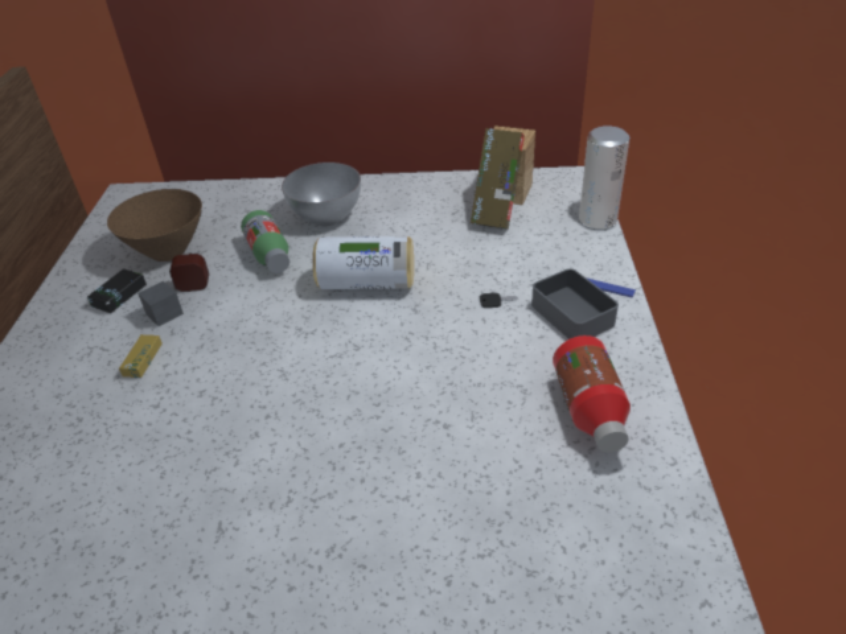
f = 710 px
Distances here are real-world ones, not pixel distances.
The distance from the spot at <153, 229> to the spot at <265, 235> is 193 mm.
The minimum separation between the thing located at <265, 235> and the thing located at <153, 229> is 54 mm.
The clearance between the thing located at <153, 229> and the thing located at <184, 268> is 23 mm.
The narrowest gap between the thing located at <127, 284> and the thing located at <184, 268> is 42 mm.
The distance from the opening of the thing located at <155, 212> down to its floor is 62 mm.
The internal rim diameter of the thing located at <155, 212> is 124 mm.
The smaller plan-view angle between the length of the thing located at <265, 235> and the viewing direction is 23 degrees.
